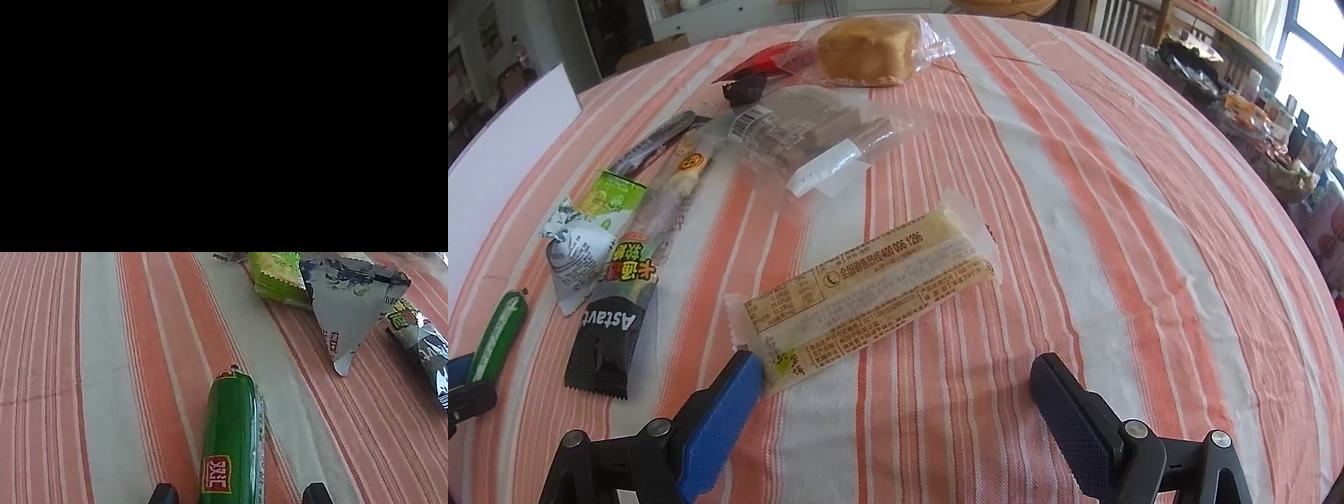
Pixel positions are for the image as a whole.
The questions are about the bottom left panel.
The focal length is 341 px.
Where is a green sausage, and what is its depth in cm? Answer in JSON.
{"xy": [231, 495], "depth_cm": 11.0}
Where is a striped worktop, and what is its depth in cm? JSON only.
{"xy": [39, 302], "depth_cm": 18.5}
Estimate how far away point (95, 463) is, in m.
0.13
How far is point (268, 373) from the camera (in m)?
0.17
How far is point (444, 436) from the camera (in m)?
0.15
